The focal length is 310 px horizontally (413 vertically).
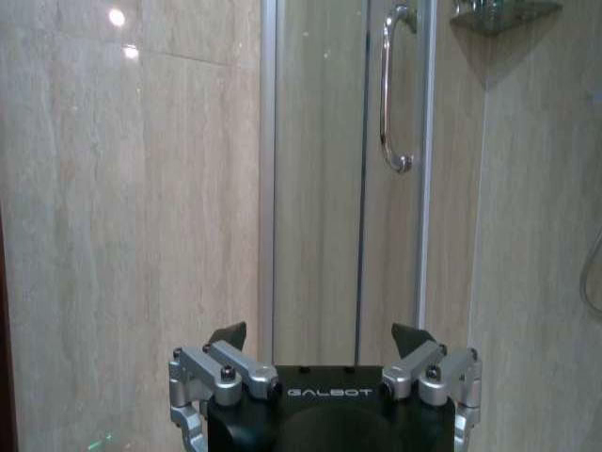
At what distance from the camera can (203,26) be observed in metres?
0.685

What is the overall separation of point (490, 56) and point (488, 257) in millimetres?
540

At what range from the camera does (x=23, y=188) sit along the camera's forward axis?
0.572m

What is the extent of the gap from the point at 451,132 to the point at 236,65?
750 mm

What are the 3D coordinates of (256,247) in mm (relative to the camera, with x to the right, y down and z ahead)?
(-129, 31, 778)

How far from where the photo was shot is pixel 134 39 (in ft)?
2.068

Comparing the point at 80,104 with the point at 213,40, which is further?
the point at 213,40

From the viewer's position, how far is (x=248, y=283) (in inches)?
30.72

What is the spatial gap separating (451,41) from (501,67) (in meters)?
0.205

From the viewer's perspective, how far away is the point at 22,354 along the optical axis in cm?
59.4

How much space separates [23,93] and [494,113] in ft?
4.286

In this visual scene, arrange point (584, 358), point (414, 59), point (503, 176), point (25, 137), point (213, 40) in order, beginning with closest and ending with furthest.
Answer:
point (414, 59) → point (25, 137) → point (213, 40) → point (584, 358) → point (503, 176)

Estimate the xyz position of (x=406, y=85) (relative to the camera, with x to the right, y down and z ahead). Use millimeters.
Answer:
(128, -140, 398)

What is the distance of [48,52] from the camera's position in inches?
22.54

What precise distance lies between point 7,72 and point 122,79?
17.8cm

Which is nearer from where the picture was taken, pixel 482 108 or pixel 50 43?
pixel 50 43

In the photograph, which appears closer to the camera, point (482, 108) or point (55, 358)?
point (55, 358)

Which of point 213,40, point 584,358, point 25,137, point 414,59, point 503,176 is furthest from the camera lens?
point 503,176

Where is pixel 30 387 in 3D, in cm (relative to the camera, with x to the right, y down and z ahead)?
(-54.8, 23.2, 60.5)

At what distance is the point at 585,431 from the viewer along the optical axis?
874 millimetres

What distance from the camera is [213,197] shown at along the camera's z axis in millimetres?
725

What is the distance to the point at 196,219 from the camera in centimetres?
71.2

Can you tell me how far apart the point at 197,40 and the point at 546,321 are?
1144 mm
